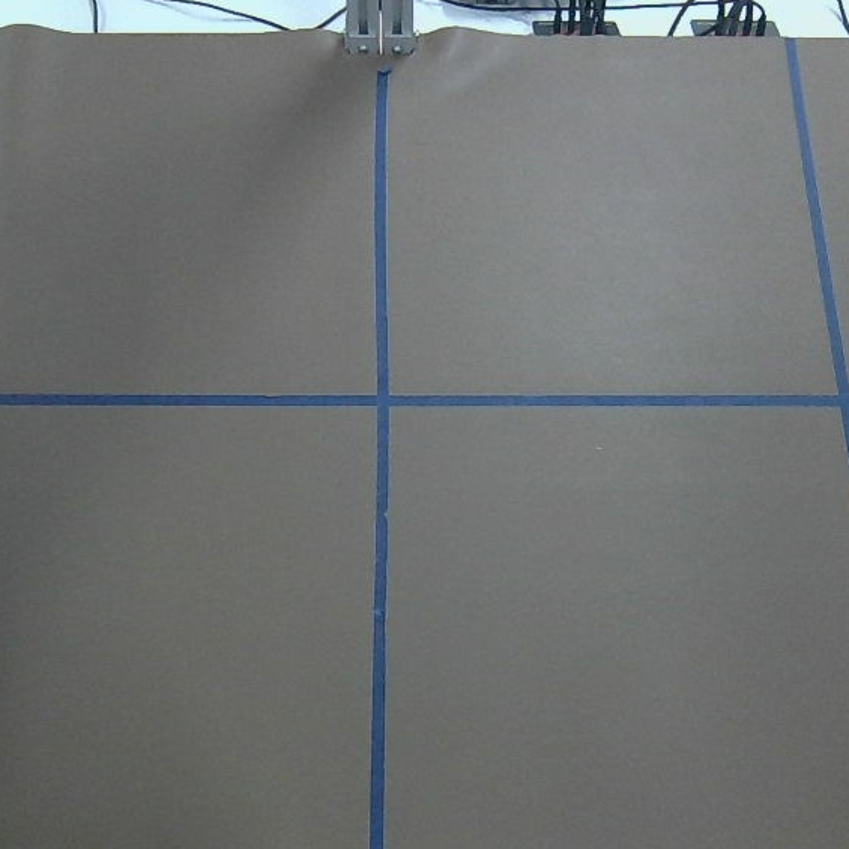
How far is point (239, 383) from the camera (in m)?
0.90
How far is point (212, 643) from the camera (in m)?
0.82
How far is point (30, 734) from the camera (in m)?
0.80
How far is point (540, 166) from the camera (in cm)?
99.0
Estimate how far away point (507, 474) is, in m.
0.88
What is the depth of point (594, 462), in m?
0.89
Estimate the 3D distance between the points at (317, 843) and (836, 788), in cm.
39.3
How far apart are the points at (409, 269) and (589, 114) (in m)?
0.26
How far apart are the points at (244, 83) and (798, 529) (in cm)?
67.3
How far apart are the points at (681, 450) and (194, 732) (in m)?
0.47
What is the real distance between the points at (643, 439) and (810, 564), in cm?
17.0
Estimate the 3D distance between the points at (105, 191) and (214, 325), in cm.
18.1
